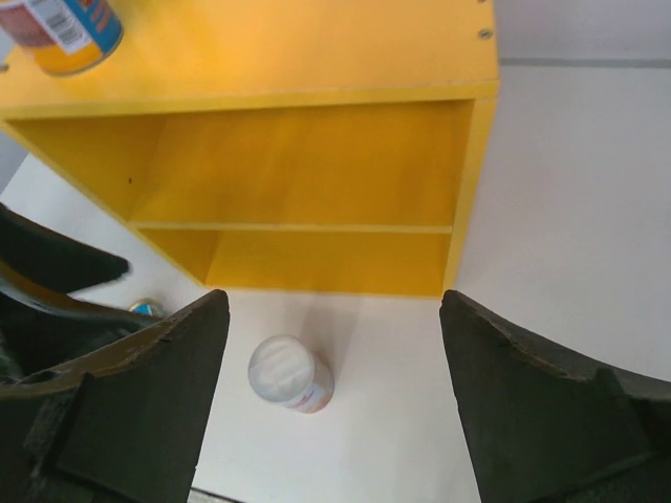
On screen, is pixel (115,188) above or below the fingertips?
above
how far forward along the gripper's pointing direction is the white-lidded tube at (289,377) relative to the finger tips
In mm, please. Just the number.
70
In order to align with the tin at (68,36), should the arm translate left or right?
left
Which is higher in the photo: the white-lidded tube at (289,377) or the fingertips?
the fingertips
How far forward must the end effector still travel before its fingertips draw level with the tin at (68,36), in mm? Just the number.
188
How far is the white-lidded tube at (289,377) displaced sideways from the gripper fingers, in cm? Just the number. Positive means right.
-4.4
